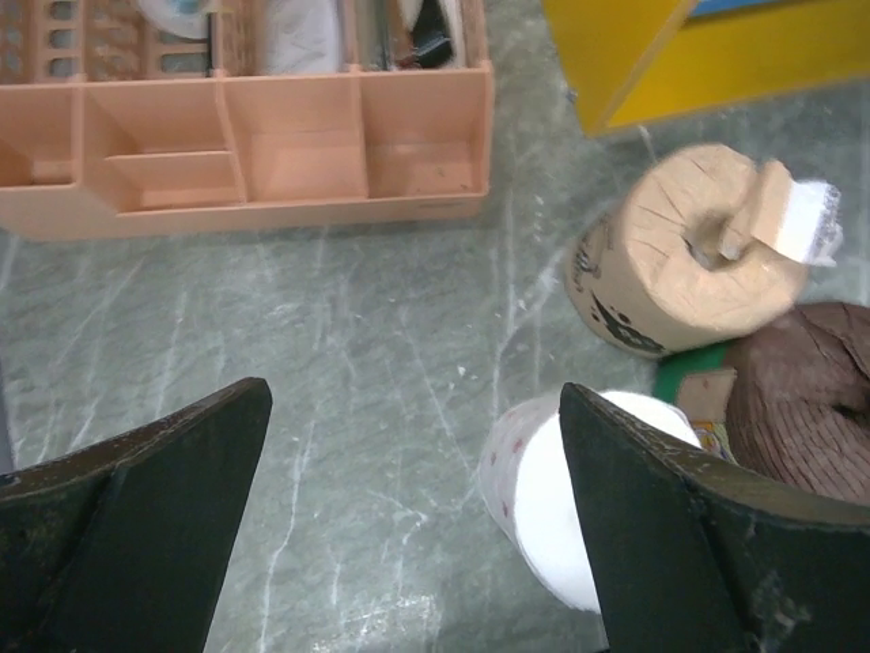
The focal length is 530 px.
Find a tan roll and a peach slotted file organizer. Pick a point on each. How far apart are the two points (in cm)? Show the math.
Tan roll: pixel (642, 291), depth ≈ 29.3 cm
Peach slotted file organizer: pixel (125, 143), depth ≈ 35.6 cm
Gap in the image plane ≈ 34.0 cm
Depth gap = 35.6 - 29.3 = 6.3 cm
Straight-line distance = sqrt(gap in the image plane^2 + depth gap^2) = sqrt(34.0^2 + 6.3^2) = 34.6 cm
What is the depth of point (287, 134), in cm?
37.4
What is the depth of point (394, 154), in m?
0.41
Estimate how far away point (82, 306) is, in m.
0.37
